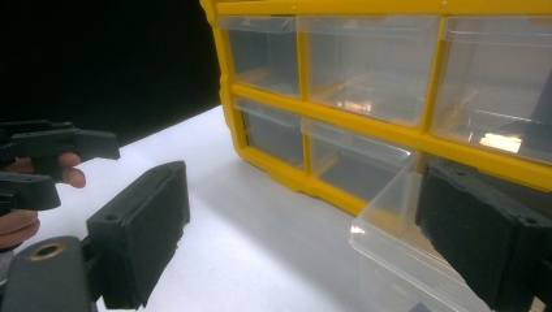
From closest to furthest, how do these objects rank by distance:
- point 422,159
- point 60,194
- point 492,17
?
point 492,17 < point 422,159 < point 60,194

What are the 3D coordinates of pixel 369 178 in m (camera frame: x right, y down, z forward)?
(0.093, 0.023, 0.282)

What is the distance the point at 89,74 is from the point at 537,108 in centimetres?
55.0

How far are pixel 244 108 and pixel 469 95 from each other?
24.6 cm

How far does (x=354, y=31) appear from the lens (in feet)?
0.700

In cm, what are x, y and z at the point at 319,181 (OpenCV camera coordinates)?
(5.2, 3.0, 33.4)

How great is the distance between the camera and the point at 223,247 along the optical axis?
0.970 feet

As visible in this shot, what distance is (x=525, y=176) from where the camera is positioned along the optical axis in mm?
174

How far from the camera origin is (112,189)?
0.406 metres

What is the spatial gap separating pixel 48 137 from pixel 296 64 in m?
0.235

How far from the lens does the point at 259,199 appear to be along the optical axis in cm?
35.3

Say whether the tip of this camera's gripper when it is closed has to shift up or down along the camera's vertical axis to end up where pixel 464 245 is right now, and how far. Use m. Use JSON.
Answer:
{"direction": "down", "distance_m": 0.018}

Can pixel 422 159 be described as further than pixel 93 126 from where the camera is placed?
No

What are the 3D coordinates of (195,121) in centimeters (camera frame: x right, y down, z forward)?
(-15.9, -6.9, 56.7)

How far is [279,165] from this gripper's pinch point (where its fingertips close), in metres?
0.258

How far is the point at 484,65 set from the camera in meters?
0.174

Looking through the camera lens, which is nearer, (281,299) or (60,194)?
(281,299)

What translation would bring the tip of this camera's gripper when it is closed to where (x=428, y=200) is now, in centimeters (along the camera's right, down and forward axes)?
(4.1, 0.8, -2.1)

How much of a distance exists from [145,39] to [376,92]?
1.420 ft

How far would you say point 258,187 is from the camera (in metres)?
0.373

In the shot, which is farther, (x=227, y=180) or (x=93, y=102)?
(x=93, y=102)

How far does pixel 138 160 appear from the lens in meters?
0.465

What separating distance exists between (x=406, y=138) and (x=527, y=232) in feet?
0.563

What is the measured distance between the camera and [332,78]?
261 mm

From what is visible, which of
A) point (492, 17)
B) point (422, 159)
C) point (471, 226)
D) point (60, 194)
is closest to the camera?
point (471, 226)

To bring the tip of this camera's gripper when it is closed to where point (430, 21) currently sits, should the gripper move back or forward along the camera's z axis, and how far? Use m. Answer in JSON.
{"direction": "forward", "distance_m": 0.065}

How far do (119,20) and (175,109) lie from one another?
0.179m
